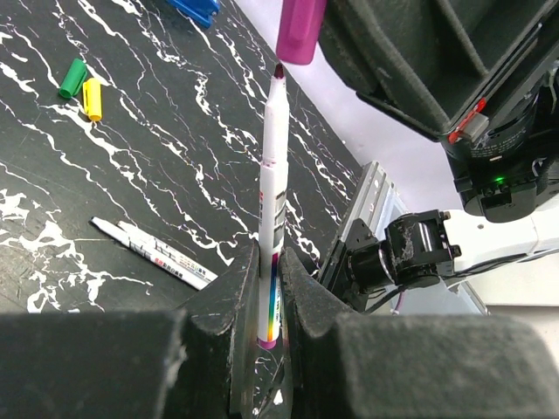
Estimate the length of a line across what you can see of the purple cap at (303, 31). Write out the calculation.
Physical size ≈ 1.1 cm
Edge pixels: (279, 27), (319, 34)
Size in the image = √((319 − 279)² + (34 − 27)²) = 41 px
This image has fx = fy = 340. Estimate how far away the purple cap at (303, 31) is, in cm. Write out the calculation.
Distance from the camera = focal length × physical size ÷ size in the image = 340 × 1.1 ÷ 41 = 9.1 cm
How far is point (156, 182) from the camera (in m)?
0.34
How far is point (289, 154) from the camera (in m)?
0.52
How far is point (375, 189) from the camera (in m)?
0.67
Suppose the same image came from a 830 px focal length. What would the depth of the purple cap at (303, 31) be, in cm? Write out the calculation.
Distance from the camera = focal length × physical size ÷ size in the image = 830 × 1.1 ÷ 41 = 22.3 cm
